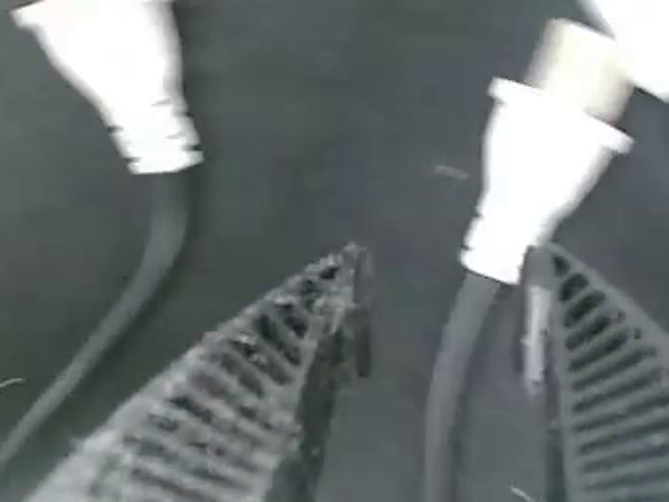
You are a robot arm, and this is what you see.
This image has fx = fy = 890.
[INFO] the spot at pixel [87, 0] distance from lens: 179 millimeters
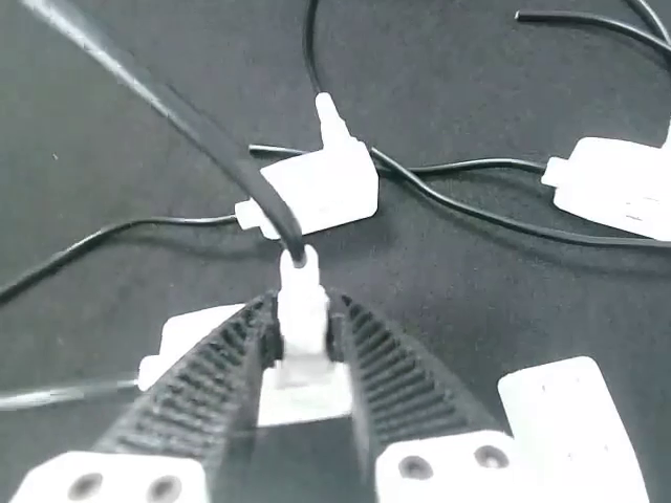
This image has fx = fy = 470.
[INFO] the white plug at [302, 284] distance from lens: 126 millimeters
